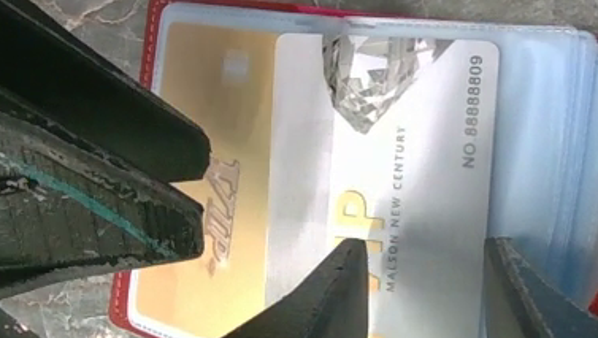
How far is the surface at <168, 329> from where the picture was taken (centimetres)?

20.5 cm

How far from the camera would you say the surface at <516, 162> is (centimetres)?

13.9 cm

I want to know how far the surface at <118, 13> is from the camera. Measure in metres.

0.233 m

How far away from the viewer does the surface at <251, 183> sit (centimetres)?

18.6 cm

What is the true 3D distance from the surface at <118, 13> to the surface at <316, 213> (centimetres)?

10.7 cm

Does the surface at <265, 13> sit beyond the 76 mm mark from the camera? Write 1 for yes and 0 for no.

1

